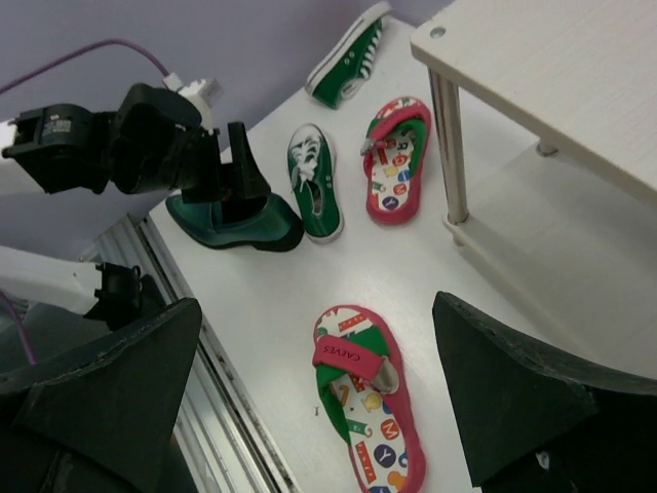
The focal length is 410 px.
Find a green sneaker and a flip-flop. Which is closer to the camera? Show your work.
Green sneaker: at (336, 79), depth ≈ 81.2 cm
Flip-flop: at (356, 359), depth ≈ 49.1 cm
Comparison: 49.1 < 81.2
Answer: flip-flop
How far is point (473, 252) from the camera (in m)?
0.536
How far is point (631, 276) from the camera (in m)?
0.453
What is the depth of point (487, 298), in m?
0.556
